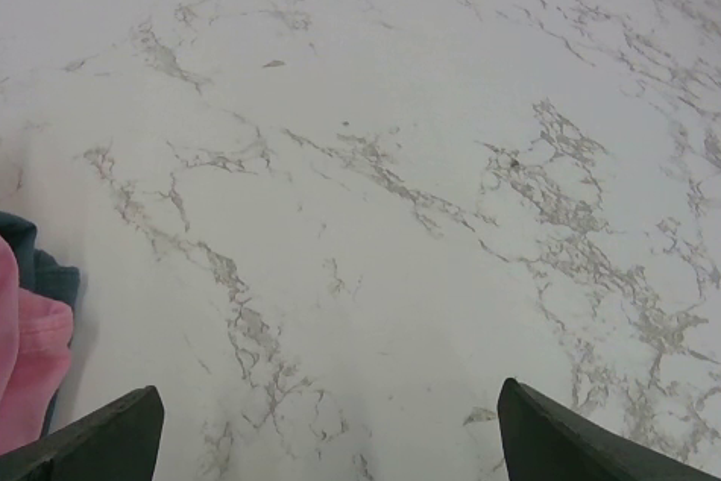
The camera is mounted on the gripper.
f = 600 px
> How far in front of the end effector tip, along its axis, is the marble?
Close to 15.1 centimetres.
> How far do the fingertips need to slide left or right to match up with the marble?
1.0 centimetres right, more or less.
